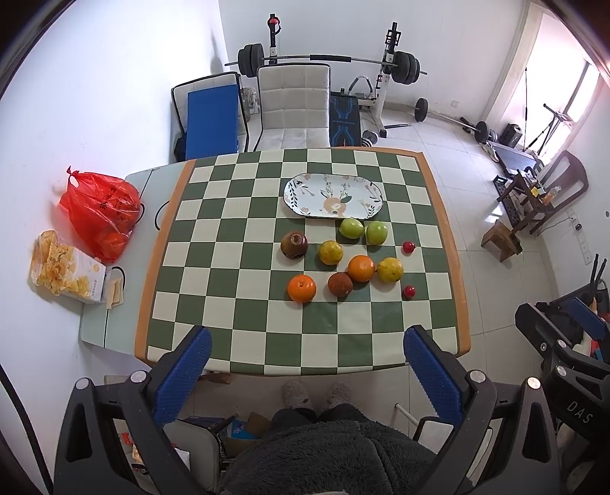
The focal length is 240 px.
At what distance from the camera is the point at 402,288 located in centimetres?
53.9

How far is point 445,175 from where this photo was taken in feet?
5.557

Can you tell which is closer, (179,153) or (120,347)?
(120,347)

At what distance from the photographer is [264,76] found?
0.959 metres

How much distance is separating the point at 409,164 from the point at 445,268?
0.393m

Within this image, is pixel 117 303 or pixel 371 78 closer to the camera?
pixel 117 303

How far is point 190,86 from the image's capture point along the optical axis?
91.7 centimetres

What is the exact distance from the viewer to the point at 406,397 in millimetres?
1009

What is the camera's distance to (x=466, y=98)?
1.772 meters

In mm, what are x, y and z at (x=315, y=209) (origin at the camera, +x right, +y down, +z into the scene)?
(25, -131, 623)

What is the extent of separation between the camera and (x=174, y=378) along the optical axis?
0.076 metres

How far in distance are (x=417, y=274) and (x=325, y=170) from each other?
1.362 ft

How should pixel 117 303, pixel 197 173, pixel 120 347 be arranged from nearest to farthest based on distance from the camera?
pixel 120 347 < pixel 117 303 < pixel 197 173

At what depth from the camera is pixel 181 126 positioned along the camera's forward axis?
1107 millimetres

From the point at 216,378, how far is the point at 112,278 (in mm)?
736

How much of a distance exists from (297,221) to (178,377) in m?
0.560

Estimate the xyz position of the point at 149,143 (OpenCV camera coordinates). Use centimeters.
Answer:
(-77.5, -56.5, 85.7)
